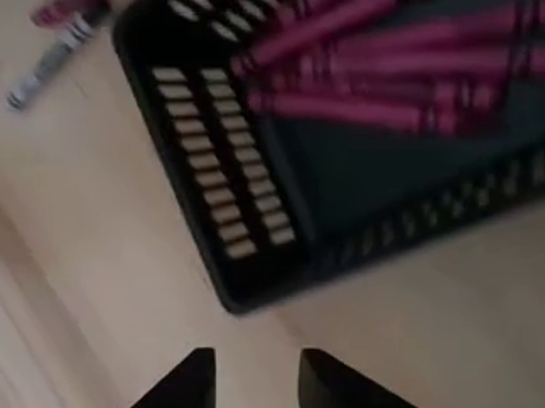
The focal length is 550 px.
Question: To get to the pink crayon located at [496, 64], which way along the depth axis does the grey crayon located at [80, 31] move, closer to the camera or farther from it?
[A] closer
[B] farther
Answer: A

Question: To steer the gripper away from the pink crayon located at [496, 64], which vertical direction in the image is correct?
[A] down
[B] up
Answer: A

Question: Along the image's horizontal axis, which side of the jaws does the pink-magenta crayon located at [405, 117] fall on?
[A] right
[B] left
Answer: A

